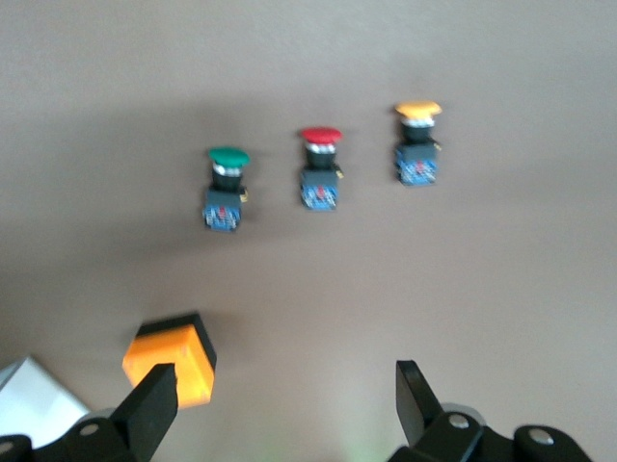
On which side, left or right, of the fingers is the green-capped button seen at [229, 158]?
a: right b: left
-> b
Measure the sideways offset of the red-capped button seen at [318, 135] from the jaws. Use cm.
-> 2.0cm to the right
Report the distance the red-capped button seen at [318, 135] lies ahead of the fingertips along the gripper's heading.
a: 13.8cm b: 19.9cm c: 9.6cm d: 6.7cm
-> b
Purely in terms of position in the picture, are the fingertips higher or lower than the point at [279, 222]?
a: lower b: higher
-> a
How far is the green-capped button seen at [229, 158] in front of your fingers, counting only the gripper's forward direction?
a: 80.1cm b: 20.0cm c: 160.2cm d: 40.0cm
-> b
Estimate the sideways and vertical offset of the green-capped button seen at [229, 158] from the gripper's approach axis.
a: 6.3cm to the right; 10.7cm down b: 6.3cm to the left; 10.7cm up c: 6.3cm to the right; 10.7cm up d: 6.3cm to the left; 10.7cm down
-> b
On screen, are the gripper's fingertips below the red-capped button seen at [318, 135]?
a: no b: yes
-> b
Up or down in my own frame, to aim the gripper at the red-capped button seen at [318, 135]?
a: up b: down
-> a
